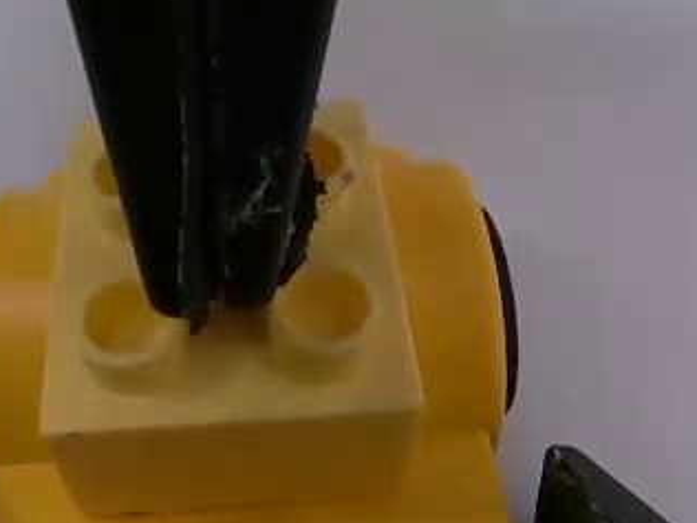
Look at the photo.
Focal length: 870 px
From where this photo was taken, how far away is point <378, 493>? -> 0.086m.
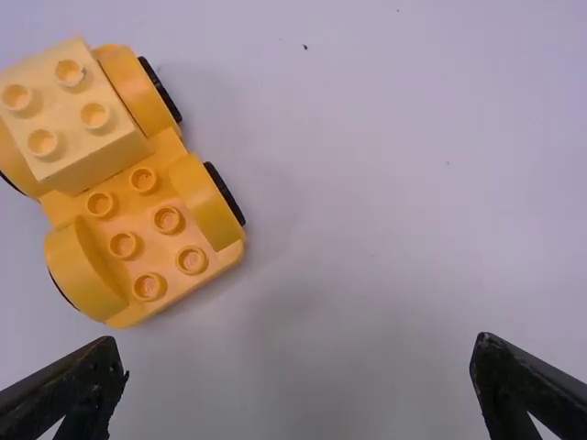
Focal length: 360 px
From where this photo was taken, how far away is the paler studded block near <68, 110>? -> 0.107m.
